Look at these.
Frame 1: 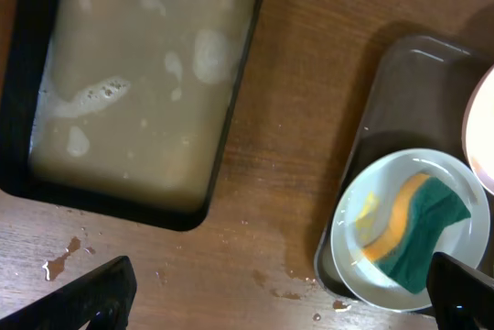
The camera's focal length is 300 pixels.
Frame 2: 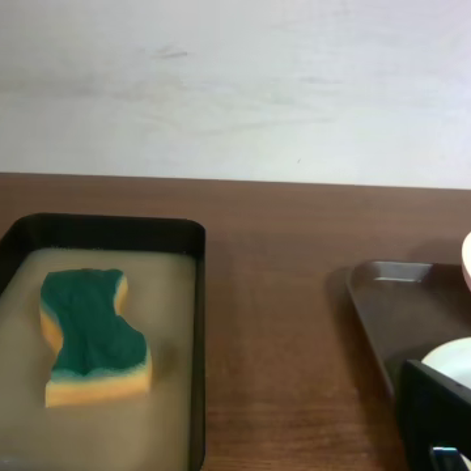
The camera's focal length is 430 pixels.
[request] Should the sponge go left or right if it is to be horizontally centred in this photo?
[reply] right
